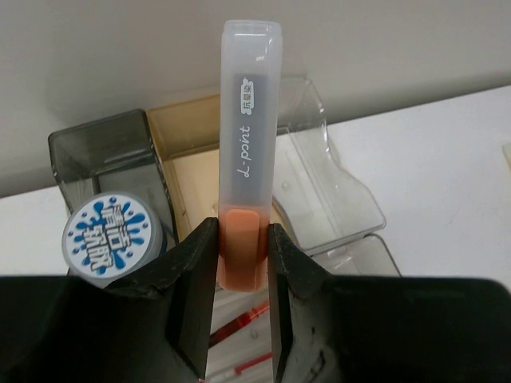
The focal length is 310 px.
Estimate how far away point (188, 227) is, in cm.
29.3
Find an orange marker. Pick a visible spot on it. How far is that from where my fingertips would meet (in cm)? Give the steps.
Where the fingertips would meet: pixel (242, 229), depth ≈ 14.9 cm
Orange marker: pixel (251, 43), depth ≈ 11.2 cm
Ahead = object depth - fingertip depth = 11.2 - 14.9 = -3.7 cm
Right of the fingertips ≈ 0.4 cm
Down from the fingertips ≈ -7.1 cm
Straight-line distance = sqrt(ahead^2 + right^2 + down^2) = sqrt((-3.7)^2 + 0.4^2 + (-7.1)^2) = 8.0 cm
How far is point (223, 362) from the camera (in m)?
0.25
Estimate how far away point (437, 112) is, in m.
0.39
